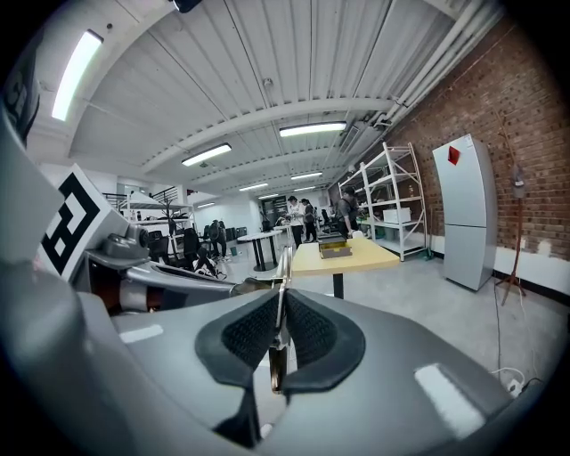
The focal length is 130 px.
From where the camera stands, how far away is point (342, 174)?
9.80m

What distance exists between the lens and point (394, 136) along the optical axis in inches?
155.61

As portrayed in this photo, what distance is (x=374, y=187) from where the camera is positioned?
5.24 m

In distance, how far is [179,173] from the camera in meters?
6.54

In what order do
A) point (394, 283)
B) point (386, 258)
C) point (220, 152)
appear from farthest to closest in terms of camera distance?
point (220, 152) → point (394, 283) → point (386, 258)

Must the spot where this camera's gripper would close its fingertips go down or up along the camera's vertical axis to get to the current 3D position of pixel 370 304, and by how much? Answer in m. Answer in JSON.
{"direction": "down", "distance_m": 1.612}

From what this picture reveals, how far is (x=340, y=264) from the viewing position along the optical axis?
1278mm

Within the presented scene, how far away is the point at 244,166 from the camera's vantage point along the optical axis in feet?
25.66

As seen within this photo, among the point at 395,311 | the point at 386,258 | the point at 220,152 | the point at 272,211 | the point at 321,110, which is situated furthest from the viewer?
the point at 272,211

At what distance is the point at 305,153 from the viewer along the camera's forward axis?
7347mm

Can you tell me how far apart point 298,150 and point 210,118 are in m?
5.02

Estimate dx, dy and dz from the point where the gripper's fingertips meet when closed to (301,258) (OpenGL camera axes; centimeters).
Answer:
(22.3, -39.6, -158.9)

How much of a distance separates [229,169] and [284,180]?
13.193 feet

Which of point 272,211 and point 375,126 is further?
point 272,211

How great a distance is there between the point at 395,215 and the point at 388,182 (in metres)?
1.57

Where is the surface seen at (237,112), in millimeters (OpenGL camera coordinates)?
(-1588, 3737, -3603)

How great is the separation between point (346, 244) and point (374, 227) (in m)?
4.74

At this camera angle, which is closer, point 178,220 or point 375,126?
point 375,126

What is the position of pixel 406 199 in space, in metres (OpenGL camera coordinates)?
(4.059, 0.833, -3.535)

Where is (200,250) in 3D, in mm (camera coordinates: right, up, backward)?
(-2922, -931, -4195)

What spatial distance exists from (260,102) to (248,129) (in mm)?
1463

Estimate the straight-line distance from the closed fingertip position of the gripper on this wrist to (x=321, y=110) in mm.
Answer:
5263

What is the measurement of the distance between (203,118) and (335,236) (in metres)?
5.34

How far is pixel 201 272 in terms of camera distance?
3828 millimetres

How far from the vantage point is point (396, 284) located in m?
2.58

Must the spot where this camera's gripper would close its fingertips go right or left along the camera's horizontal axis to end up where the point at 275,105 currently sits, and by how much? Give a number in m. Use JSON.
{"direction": "left", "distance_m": 0.294}
